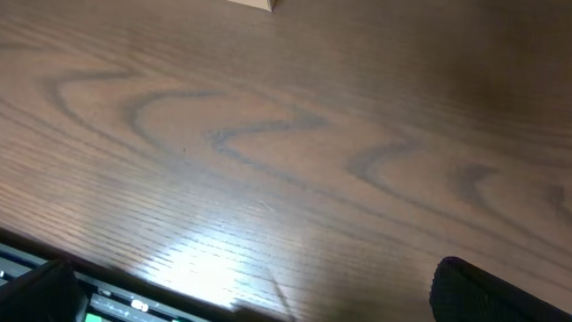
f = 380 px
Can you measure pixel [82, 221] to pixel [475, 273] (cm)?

38.4 centimetres.

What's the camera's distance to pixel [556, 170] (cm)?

35.5 centimetres.

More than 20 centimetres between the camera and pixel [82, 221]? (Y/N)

Y.

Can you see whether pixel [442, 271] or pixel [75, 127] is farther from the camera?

Pixel [75, 127].

